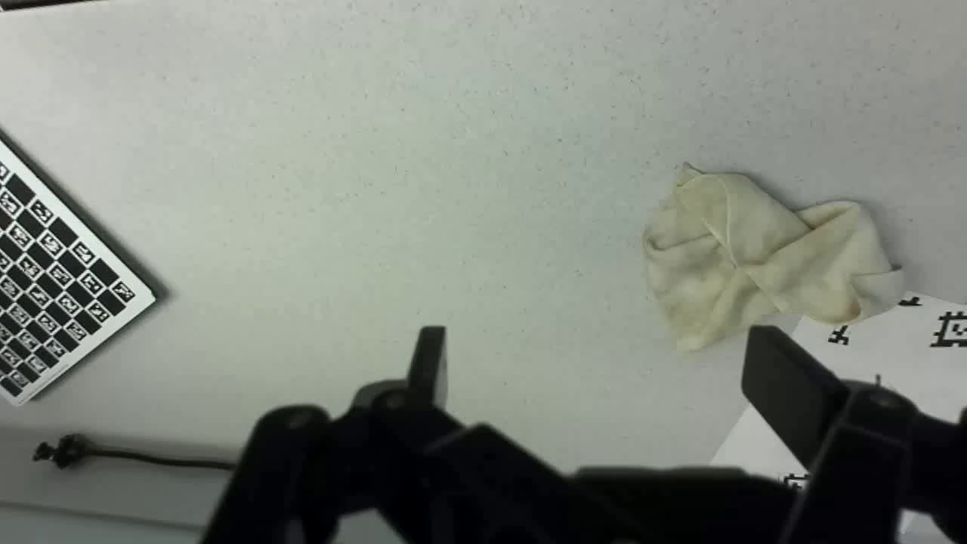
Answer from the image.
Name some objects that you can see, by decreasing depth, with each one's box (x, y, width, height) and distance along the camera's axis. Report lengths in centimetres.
1. checkered calibration board: [0, 141, 155, 264]; 68.8 cm
2. white paper with markers: [711, 293, 256, 188]; 51.7 cm
3. beige cloth: [644, 164, 260, 186]; 49.5 cm

